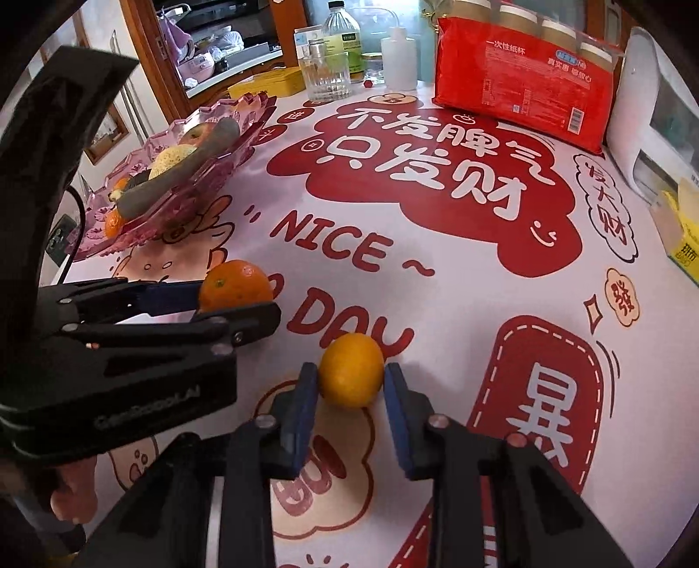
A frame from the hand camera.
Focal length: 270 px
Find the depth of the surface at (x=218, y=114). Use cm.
The depth is 26.3 centimeters.
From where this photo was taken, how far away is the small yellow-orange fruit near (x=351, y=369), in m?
The small yellow-orange fruit near (x=351, y=369) sits about 0.112 meters away.
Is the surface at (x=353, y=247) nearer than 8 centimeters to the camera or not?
No.
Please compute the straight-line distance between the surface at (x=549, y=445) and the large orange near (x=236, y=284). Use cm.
They're about 19.7 centimeters apart.
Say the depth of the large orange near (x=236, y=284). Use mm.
That's 135 millimeters.
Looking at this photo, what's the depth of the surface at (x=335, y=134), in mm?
I'd say 275 millimeters.
